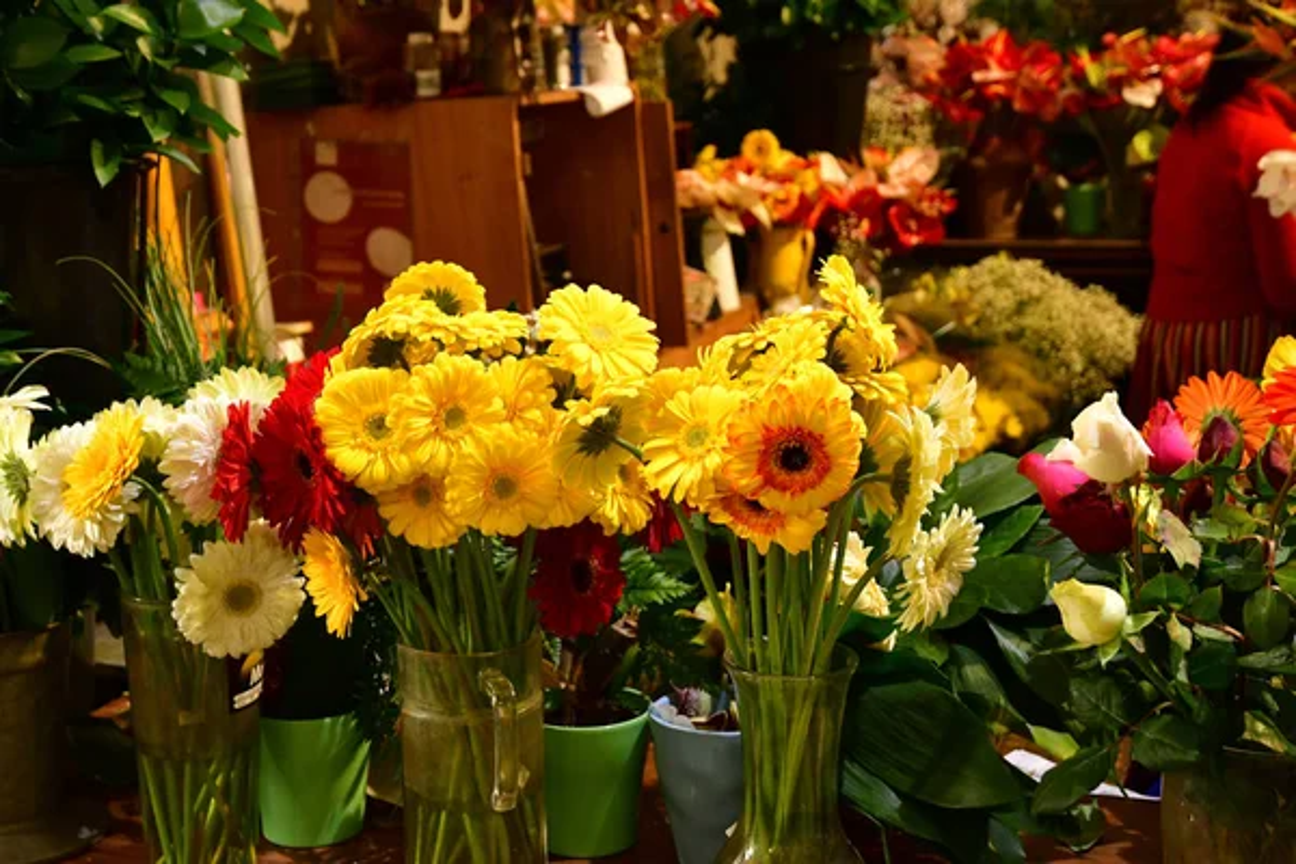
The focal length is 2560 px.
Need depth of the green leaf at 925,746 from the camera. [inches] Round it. The camera is 81 inches from the green leaf at 925,746.
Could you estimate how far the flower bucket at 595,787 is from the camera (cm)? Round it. 213 centimeters, roughly.
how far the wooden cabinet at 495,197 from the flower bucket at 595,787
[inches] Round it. I get 70 inches.
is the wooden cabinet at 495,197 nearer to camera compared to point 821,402 No
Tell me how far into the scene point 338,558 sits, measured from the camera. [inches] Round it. Around 76 inches.
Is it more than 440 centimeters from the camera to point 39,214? No
